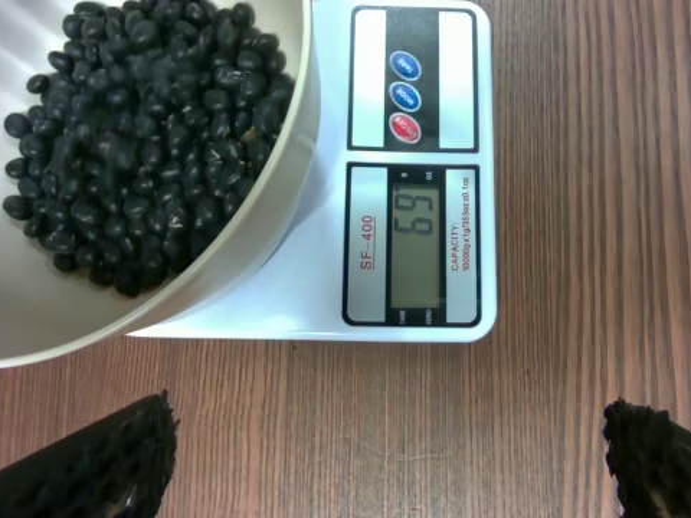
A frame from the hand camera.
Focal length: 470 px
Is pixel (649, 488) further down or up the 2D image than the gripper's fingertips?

down

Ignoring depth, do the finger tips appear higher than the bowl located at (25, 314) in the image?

no

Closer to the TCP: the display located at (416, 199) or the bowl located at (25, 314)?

display

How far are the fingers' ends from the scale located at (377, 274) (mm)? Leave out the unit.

100

